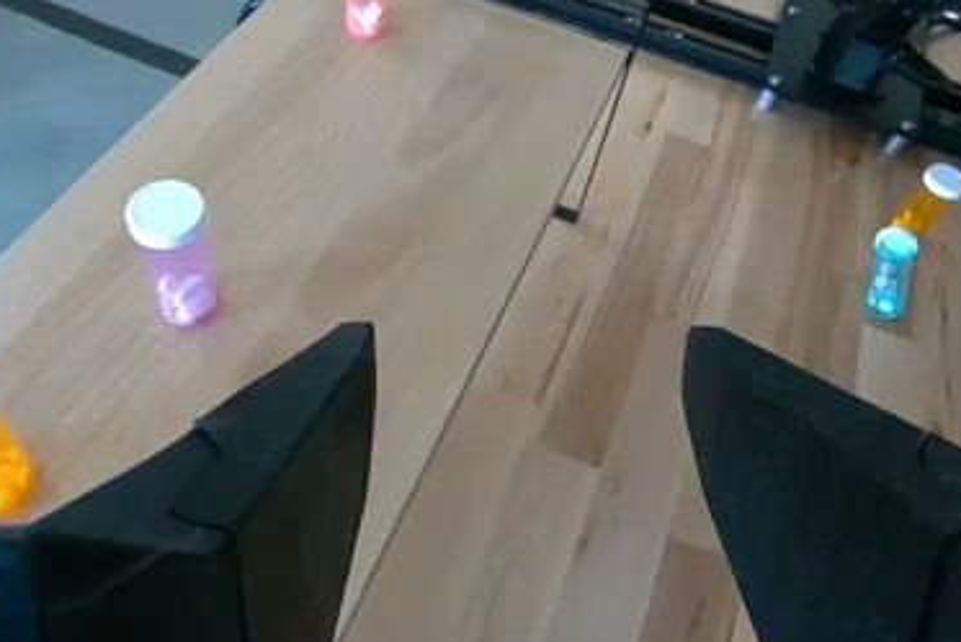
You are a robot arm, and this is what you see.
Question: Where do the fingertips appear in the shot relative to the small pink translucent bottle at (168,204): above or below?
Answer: Below

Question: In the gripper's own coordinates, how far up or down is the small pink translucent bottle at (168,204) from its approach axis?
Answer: Down: 3.9 centimeters

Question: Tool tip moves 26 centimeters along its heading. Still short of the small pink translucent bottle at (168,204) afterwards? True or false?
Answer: False

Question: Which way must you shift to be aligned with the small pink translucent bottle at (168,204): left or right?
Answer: Left

